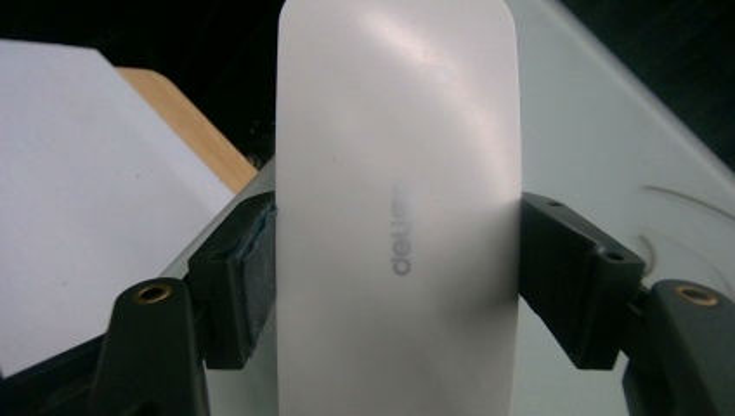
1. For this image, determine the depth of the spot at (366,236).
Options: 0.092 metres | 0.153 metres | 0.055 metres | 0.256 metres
0.092 metres
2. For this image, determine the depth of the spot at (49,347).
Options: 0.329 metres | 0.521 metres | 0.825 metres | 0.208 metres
0.208 metres
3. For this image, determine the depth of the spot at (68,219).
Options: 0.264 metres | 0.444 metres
0.264 metres
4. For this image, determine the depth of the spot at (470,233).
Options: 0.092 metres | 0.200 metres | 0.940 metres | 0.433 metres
0.092 metres
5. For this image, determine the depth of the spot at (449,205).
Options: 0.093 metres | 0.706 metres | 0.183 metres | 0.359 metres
0.093 metres
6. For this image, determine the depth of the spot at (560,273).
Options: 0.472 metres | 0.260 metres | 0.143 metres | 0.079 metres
0.079 metres
